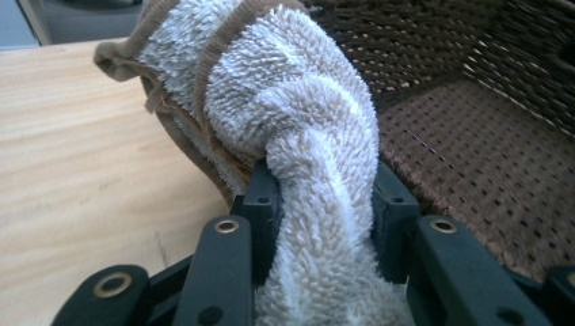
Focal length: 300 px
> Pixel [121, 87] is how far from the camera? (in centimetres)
Around 28.4 centimetres.
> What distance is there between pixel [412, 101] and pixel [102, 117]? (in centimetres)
Around 31.7 centimetres.
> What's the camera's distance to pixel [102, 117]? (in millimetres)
Around 255 millimetres.
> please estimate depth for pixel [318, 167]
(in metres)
Around 0.081 metres.
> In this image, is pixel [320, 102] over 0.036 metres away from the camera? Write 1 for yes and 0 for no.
1
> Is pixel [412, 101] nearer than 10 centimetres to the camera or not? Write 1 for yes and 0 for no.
0
